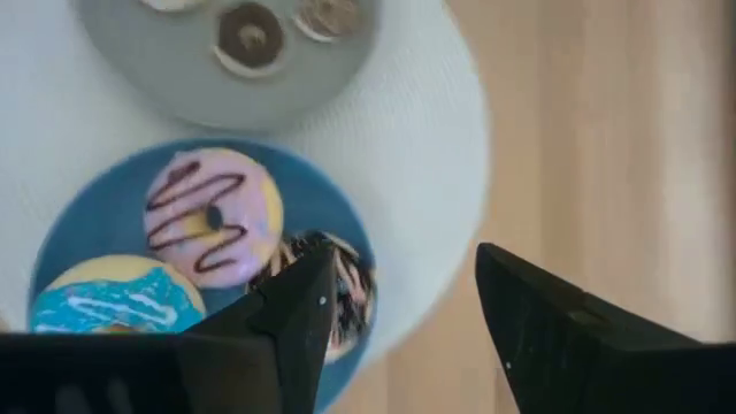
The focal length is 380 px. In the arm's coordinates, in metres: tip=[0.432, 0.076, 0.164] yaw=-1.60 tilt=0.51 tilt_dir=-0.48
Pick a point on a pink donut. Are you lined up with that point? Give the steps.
Pink donut: pixel (212, 225)
Where the gripper would land: (325, 253)
Gap right in the picture ≈ -0.071 m
Gap up in the picture ≈ 0.017 m
Picture right, in the arm's axes = (cos(yaw), sin(yaw)) = (cos(-1.60), sin(-1.60)) = (-0.029, -1.000)
Picture up, in the arm's axes = (-sin(yaw), cos(yaw)) = (1.000, -0.029)
Move = gap right × picture right + gap up × picture up = -0.071 × (-0.029, -1.000) + 0.017 × (1.000, -0.029) = (0.019, 0.071) m
New position = tip + move = (0.432, 0.076) + (0.019, 0.071) = (0.451, 0.147) m
Length of the move = √(0.019² + 0.071²) = 0.073 m
Lined up (within 0.02 m)? 0.073 ≥ 0.02, so no
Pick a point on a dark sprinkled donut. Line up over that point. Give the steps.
Dark sprinkled donut: pixel (354, 292)
Where the gripper would land: (325, 253)
Gap right in the picture ≈ 0.013 m
Gap up in the picture ≈ -0.023 m
Picture right, in the arm's axes = (cos(yaw), sin(yaw)) = (cos(-1.60), sin(-1.60)) = (-0.029, -1.000)
Picture up, in the arm's axes = (-sin(yaw), cos(yaw)) = (1.000, -0.029)
Move = gap right × picture right + gap up × picture up = 0.013 × (-0.029, -1.000) + (-0.023) × (1.000, -0.029) = (-0.023, -0.012) m
New position = tip + move = (0.432, 0.076) + (-0.023, -0.012) = (0.409, 0.064) m
Length of the move = √((-0.023)² + (-0.012)²) = 0.026 m
Lined up before moving (within 0.02 m)? 0.026 ≥ 0.02, so no
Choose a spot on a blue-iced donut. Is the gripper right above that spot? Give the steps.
Blue-iced donut: pixel (115, 301)
Where the gripper would land: (325, 253)
Gap right in the picture ≈ -0.110 m
Gap up in the picture ≈ -0.021 m
Picture right, in the arm's axes = (cos(yaw), sin(yaw)) = (cos(-1.60), sin(-1.60)) = (-0.029, -1.000)
Picture up, in the arm's axes = (-sin(yaw), cos(yaw)) = (1.000, -0.029)
Move = gap right × picture right + gap up × picture up = -0.110 × (-0.029, -1.000) + (-0.021) × (1.000, -0.029) = (-0.018, 0.111) m
New position = tip + move = (0.432, 0.076) + (-0.018, 0.111) = (0.414, 0.187) m
Length of the move = √((-0.018)² + 0.111²) = 0.112 m
Lined up (within 0.02 m)? 0.112 ≥ 0.02, so no
